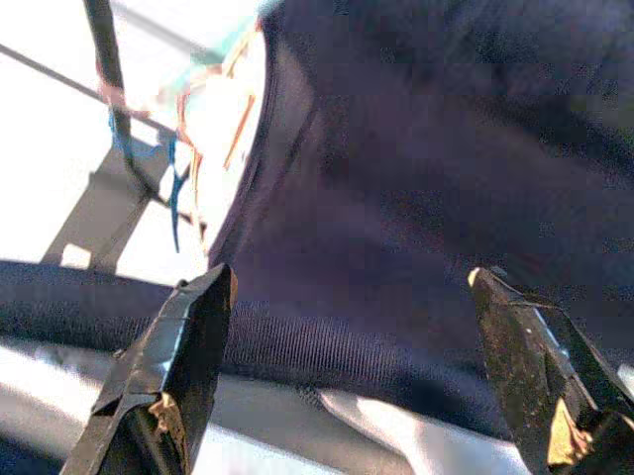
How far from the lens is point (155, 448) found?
2.62 inches

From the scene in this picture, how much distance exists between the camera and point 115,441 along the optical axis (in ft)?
0.199

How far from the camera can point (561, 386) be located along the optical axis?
0.069 m

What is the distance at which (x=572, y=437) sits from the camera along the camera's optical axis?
67 millimetres

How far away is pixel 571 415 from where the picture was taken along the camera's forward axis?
0.067m

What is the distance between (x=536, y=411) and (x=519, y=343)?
0.041 ft

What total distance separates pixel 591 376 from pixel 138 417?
0.246 feet

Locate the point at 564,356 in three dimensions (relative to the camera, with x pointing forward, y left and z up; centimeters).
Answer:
(7.1, -4.4, -2.2)

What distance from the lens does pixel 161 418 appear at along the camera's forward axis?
65 mm

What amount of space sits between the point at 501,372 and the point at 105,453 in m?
0.079

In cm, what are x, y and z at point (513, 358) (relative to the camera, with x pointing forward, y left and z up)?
(8.3, -4.1, -2.6)

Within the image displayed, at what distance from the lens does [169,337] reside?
7.4 centimetres

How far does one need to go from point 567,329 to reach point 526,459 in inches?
1.13

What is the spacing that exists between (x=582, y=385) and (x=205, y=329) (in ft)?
0.230

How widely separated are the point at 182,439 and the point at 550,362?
2.65 inches

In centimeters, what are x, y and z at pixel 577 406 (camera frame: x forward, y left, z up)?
(6.6, -4.3, -2.9)

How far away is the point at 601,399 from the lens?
64 mm

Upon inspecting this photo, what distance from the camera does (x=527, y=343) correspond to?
77 mm
